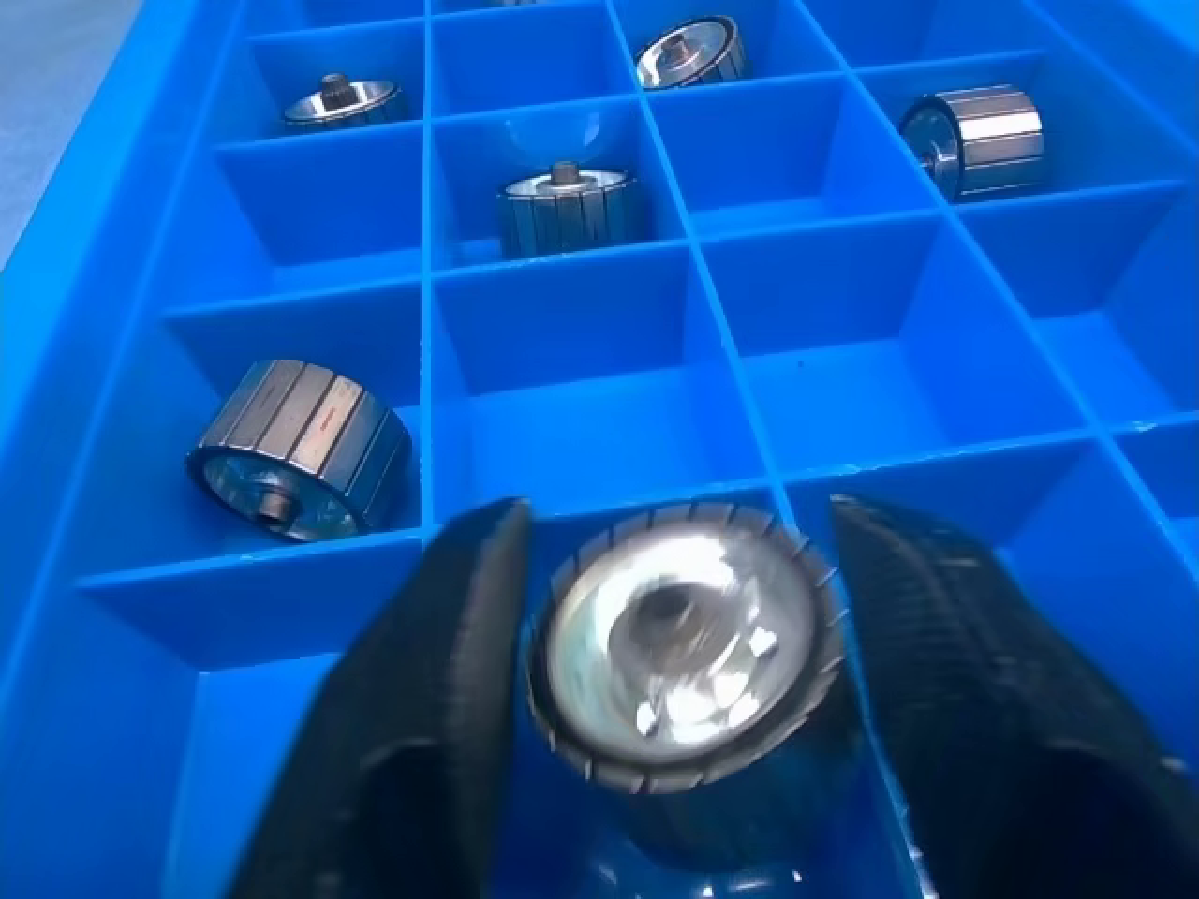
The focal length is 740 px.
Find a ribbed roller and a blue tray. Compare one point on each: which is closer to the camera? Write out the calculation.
Ribbed roller: at (302, 450), depth ≈ 11.6 cm
Blue tray: at (817, 328), depth ≈ 15.7 cm
Compare the depths: 11.6 < 15.7
Closer: ribbed roller
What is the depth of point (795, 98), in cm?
16.9
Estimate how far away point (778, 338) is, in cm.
15.7
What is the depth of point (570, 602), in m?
0.09
